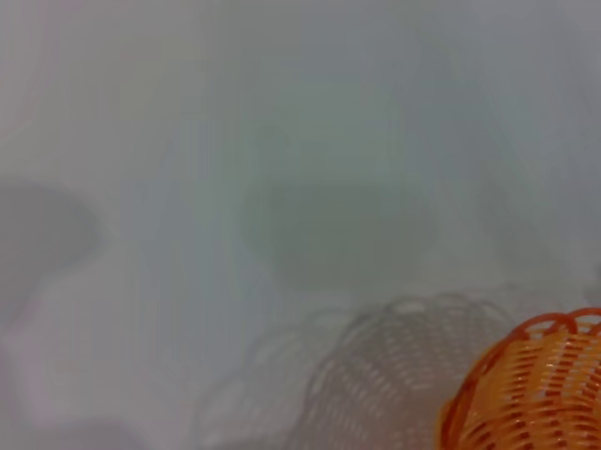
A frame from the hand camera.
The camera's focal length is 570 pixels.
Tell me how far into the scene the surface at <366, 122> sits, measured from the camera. Maybe 30.8 centimeters.
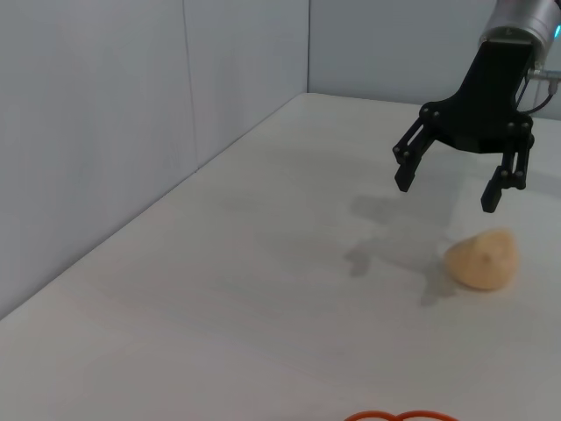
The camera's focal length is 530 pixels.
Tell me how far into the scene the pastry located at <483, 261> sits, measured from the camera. Maybe 46.5 centimeters.
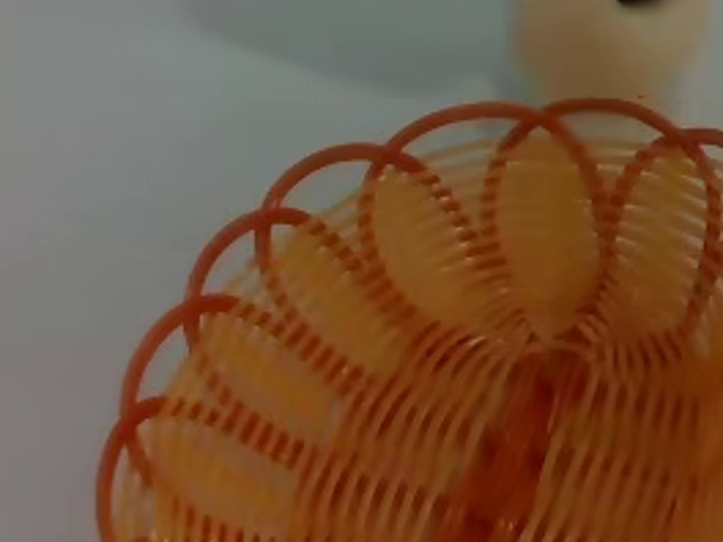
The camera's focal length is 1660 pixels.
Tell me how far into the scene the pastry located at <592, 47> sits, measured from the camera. Maybe 43.2 centimeters.
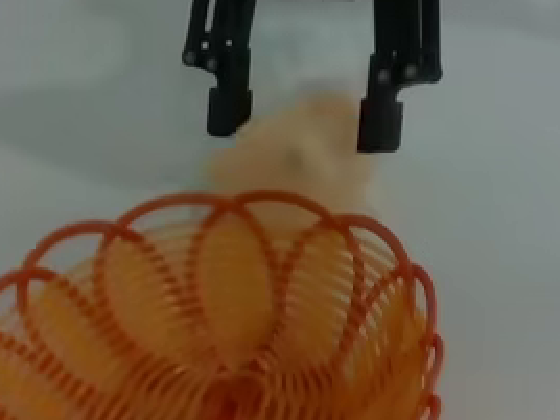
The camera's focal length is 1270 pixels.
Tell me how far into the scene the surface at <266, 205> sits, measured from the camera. Maybe 43.6 centimeters.
